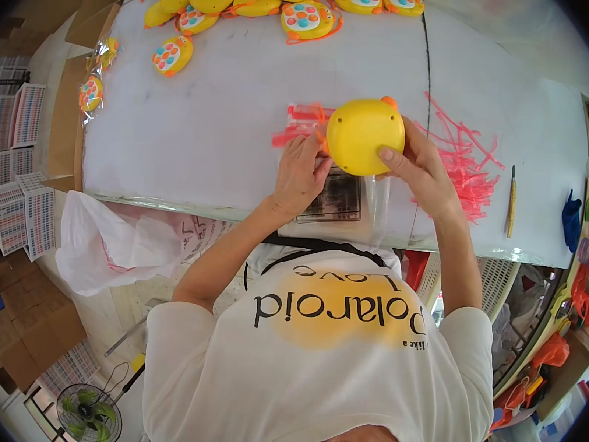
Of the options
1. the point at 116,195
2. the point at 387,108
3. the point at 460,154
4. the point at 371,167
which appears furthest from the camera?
the point at 116,195

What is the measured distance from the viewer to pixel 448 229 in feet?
0.726

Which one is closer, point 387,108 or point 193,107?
point 387,108

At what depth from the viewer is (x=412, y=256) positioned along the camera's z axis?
0.680 m

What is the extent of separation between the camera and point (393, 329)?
176 mm

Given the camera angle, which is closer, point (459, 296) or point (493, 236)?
point (459, 296)

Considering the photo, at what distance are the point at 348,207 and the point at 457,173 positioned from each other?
209 mm

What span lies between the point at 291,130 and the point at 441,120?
261 mm

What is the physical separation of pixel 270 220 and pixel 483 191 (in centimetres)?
39.7

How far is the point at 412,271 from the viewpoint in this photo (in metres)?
0.671

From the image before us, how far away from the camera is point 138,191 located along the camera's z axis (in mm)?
402

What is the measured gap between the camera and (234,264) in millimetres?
319

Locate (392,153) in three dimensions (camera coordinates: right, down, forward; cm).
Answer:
(10.0, -6.9, 21.1)

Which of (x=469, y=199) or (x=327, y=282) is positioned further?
(x=469, y=199)

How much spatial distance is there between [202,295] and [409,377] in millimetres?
286

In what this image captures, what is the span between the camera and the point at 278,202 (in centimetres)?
31.3

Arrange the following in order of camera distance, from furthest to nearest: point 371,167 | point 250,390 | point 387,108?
point 371,167
point 387,108
point 250,390

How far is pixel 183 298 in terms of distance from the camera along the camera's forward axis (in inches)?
11.49

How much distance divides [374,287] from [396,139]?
154 mm

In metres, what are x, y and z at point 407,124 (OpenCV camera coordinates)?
(0.122, -0.104, 0.208)

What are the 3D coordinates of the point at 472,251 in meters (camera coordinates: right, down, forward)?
(0.228, 0.037, 0.224)

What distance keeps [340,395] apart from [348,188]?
27.9 centimetres

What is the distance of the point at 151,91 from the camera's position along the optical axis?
0.345m
